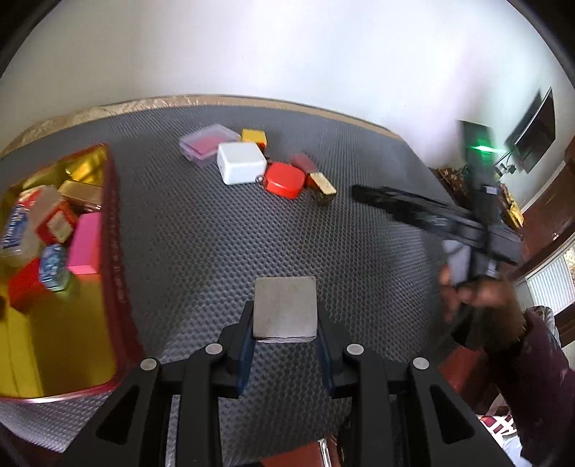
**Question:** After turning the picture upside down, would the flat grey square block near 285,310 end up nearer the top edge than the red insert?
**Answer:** yes

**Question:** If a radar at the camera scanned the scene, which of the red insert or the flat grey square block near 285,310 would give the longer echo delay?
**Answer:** the red insert

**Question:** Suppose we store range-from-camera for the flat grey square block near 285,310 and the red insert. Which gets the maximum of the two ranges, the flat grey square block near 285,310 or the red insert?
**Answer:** the red insert

